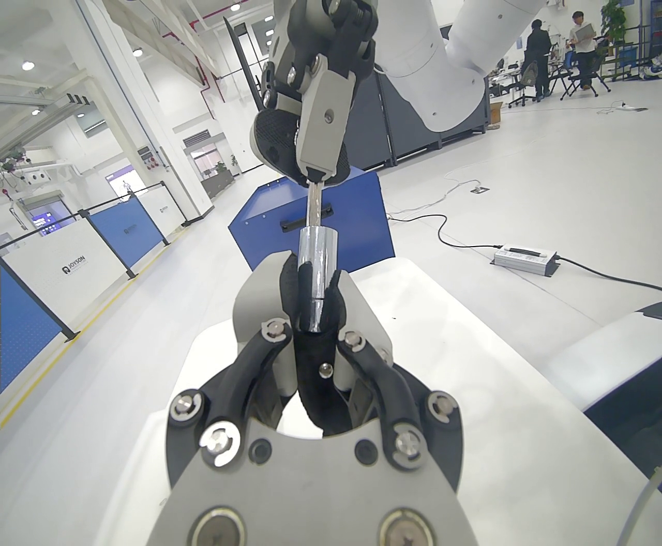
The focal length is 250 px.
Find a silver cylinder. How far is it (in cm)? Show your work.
Position in the image: (318, 241)
Edges: (315, 331), (318, 225)
Apparent size = sqrt((318 - 315)^2 + (331 - 225)^2) = 106 px
Actual size ≈ 5.0 cm
Depth = focal length * actual size / apparent size = 250 * 5.0 / 106 = 11.8 cm
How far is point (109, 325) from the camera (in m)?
2.573
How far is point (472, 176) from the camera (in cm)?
256.4
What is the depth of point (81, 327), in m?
2.819
